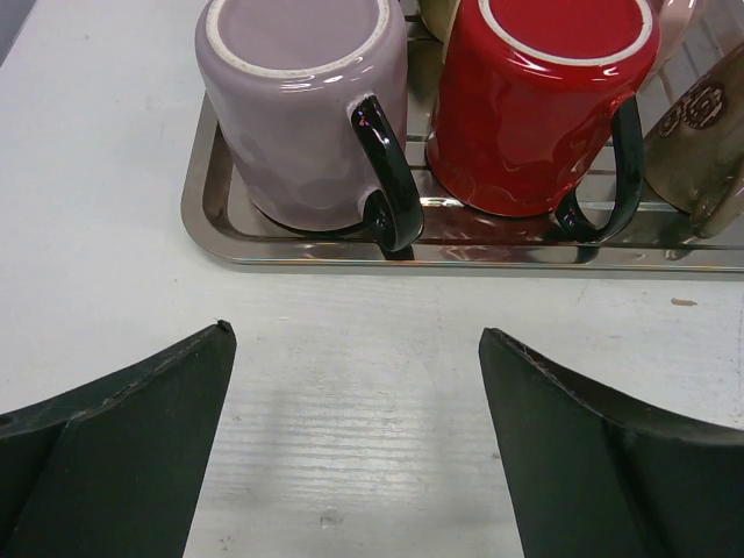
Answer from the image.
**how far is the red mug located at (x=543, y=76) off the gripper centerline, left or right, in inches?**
Right 2.7in

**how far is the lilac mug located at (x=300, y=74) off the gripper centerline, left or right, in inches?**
Left 0.8in

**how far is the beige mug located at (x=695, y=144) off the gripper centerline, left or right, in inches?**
Right 6.4in

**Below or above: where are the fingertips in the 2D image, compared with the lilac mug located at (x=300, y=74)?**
Below

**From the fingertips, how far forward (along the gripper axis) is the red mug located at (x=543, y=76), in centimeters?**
8.6cm

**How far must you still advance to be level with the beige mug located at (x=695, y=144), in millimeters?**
112mm

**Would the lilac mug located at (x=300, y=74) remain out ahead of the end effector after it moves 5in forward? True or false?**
False

